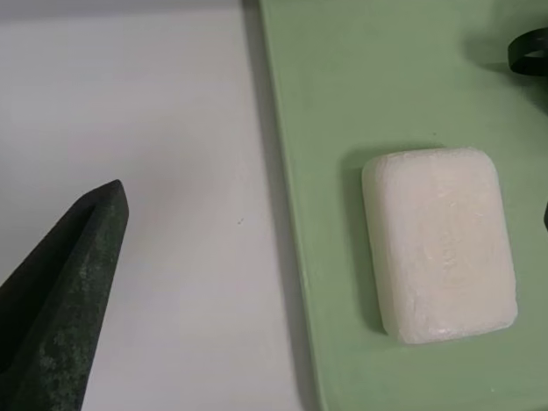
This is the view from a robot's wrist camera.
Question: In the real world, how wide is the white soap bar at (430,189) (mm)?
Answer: 63 millimetres, roughly.

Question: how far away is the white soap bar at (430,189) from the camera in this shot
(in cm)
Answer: Approximately 25.3 centimetres.

